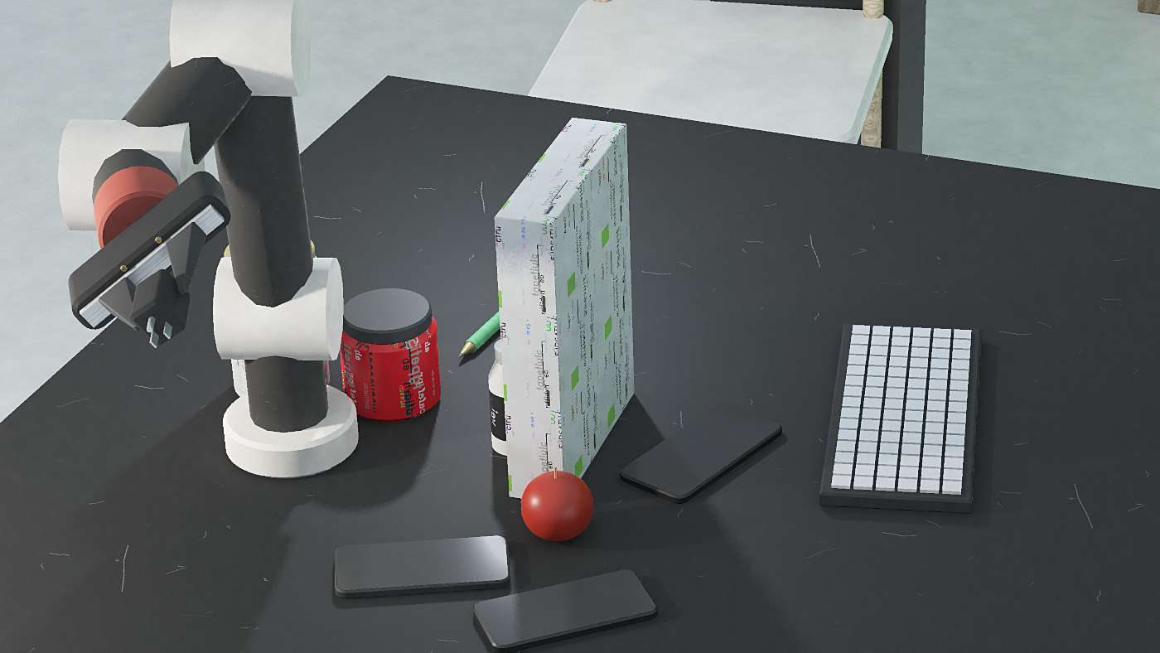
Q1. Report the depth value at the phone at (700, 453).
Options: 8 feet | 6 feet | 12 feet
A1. 8 feet

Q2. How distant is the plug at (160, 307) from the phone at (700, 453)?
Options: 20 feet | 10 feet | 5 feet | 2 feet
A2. 2 feet

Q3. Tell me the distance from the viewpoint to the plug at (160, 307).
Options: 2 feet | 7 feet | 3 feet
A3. 7 feet

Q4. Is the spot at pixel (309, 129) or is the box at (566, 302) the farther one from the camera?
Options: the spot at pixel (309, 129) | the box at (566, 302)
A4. the spot at pixel (309, 129)

